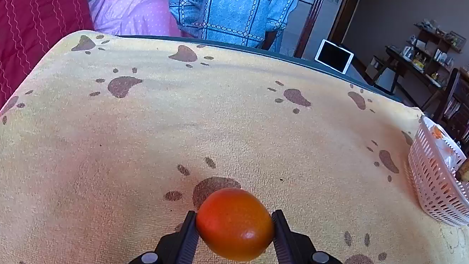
| distance from camera to the orange | 0.098 m |
| the orange physical width | 0.038 m |
| point-to-point distance the paw-print cloth at column 117, row 136–the orange at column 233, row 223 | 0.141 m |
